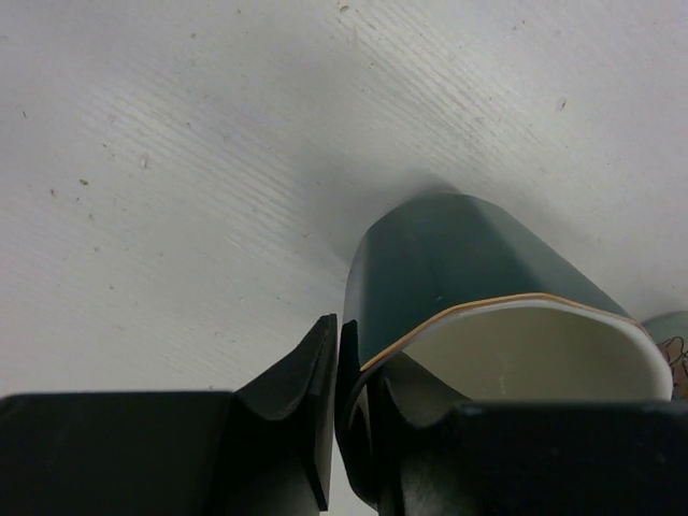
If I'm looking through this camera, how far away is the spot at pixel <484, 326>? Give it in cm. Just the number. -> 17.2
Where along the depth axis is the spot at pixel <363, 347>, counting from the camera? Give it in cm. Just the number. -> 10.4
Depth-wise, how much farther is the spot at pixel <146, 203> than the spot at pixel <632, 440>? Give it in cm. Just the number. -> 15.9
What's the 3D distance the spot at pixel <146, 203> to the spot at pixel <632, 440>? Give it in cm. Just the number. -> 19.9
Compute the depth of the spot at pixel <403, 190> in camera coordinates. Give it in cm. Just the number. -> 19.4
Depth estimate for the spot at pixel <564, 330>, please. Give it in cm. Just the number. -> 14.9
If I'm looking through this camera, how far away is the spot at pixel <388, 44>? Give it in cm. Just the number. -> 16.9
